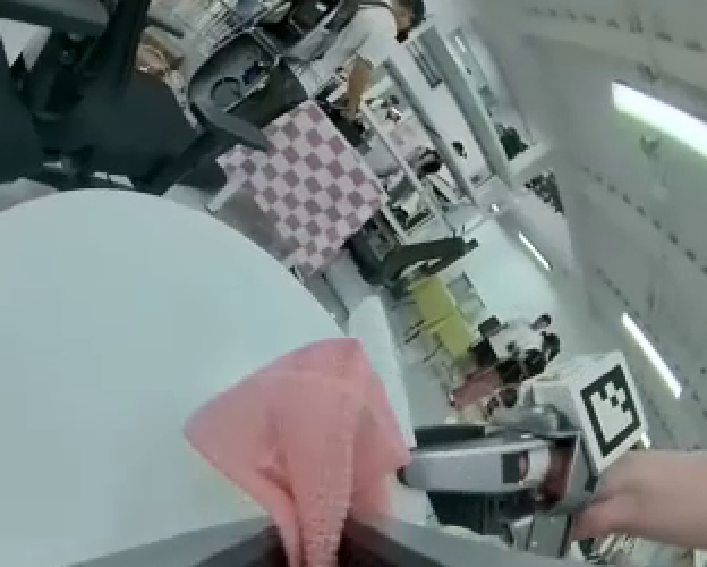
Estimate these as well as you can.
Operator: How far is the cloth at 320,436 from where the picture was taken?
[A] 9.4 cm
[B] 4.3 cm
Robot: [A]
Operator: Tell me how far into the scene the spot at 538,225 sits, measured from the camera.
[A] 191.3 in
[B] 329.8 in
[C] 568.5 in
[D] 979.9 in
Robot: [A]
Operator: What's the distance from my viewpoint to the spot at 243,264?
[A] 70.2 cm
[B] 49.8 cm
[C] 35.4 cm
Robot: [C]
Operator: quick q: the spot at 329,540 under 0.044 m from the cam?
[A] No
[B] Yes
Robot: [A]
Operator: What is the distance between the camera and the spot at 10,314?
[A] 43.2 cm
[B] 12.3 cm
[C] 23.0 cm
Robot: [B]
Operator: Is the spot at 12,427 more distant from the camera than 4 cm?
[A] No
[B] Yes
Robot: [B]
